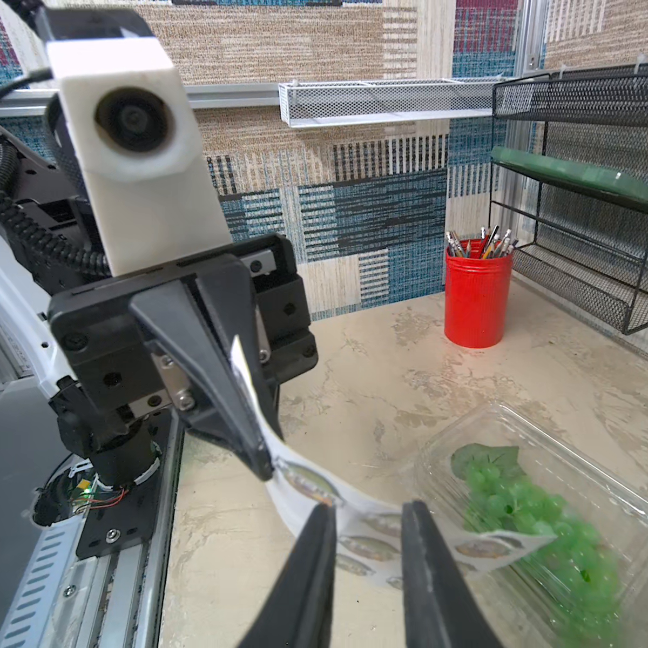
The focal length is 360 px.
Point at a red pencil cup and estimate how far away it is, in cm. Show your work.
Pixel: (478, 277)
Edge pixels: (476, 348), (479, 259)
Apparent span = sqrt((479 - 476)**2 + (348 - 259)**2) = 89 px
Real span ~ 15.2 cm
Distance from the camera = focal length * real span / apparent span = 360 * 15.2 / 89 = 61.5 cm
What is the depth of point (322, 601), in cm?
7.1
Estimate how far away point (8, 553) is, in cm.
38.6
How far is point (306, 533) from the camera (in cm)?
8.2
